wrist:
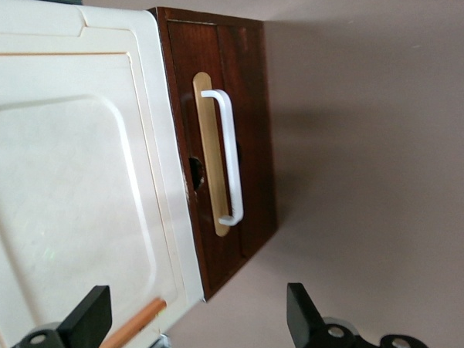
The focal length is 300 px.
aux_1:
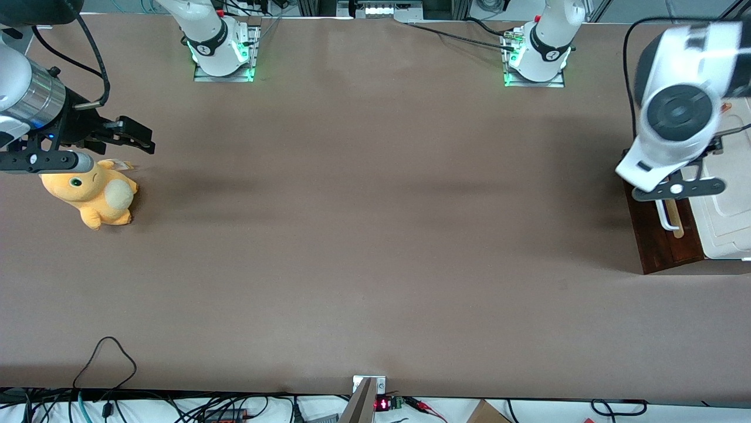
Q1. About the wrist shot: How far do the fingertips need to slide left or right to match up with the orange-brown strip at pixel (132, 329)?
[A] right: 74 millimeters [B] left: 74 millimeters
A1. [B] left: 74 millimeters

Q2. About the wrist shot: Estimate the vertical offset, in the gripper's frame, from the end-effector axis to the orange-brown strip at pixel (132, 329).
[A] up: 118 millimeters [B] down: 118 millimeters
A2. [B] down: 118 millimeters

